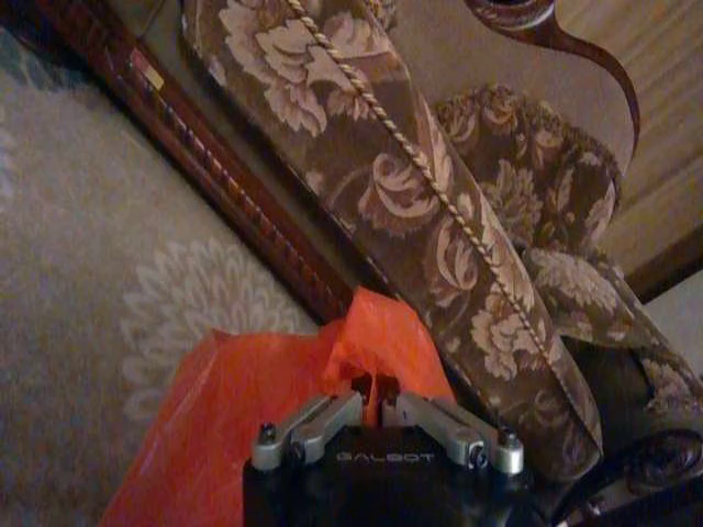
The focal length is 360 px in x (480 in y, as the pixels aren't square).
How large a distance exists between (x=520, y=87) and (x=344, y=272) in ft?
3.57

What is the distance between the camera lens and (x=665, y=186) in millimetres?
2260

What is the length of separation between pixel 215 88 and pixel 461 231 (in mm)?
485

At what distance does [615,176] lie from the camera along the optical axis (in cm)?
142.5

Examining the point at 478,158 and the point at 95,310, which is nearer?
the point at 95,310

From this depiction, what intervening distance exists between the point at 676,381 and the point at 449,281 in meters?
0.89

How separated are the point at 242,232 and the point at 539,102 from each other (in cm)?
113.1

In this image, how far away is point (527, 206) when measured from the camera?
1.34 m

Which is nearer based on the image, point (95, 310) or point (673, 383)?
point (95, 310)

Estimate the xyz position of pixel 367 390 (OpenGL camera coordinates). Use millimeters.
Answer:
(5, -48, -184)

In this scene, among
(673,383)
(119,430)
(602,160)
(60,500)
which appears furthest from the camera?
(602,160)

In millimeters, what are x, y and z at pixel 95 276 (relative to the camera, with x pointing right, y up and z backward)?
(-402, -10, -544)

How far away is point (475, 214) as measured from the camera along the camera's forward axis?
0.69m

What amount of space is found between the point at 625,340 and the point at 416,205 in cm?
91.7

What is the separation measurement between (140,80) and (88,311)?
11.99 inches

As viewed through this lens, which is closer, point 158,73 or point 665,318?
point 158,73

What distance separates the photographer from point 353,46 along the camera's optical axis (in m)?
0.55

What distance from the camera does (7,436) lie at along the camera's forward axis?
39.9cm

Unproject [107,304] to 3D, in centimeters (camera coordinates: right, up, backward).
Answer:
(-38.1, -4.3, -54.0)

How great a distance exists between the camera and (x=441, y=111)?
1260mm

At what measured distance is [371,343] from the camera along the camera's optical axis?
190 mm

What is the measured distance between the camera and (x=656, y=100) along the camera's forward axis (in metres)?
2.05

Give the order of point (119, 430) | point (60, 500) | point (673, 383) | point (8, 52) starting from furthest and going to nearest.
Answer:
point (673, 383) > point (8, 52) > point (119, 430) > point (60, 500)
